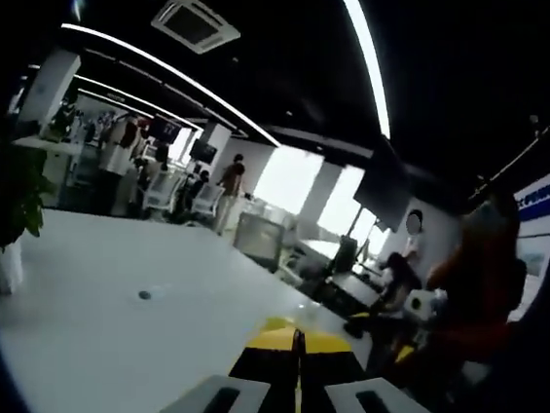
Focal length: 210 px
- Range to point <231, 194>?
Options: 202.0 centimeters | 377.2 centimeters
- 377.2 centimeters
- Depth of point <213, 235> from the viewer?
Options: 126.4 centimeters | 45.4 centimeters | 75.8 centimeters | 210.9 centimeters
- 126.4 centimeters
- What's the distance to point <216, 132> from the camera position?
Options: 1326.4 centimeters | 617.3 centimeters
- 617.3 centimeters
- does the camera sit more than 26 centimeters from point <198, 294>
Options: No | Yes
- Yes
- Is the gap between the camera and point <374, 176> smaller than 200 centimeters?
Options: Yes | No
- Yes
